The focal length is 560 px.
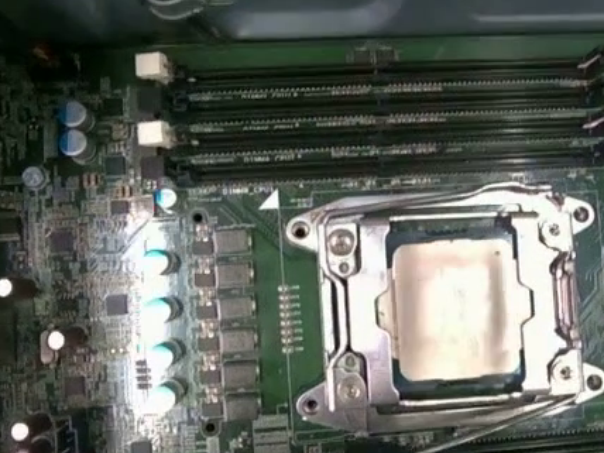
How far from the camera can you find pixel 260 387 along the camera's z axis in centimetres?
17.9

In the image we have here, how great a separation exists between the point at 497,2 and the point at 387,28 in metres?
0.036

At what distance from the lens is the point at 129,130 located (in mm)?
187

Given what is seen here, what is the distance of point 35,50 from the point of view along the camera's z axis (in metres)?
0.170

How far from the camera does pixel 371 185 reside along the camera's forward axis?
185 millimetres

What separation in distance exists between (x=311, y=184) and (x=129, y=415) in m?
0.094

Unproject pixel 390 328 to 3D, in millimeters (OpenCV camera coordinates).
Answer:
(28, 32, 175)

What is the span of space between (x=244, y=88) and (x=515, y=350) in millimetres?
122

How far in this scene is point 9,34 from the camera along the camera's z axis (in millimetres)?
162

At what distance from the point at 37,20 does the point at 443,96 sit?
12.6 centimetres

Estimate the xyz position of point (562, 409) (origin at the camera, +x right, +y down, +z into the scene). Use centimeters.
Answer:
(8.7, 6.1, 17.8)

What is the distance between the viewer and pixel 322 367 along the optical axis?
18.0 cm

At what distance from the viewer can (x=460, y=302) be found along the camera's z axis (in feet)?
0.570

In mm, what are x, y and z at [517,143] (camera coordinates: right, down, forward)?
(73, -28, 185)

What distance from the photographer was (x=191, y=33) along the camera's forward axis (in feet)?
0.609

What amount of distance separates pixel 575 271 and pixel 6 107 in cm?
19.3

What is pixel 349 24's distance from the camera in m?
0.186

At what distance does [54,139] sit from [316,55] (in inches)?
3.51
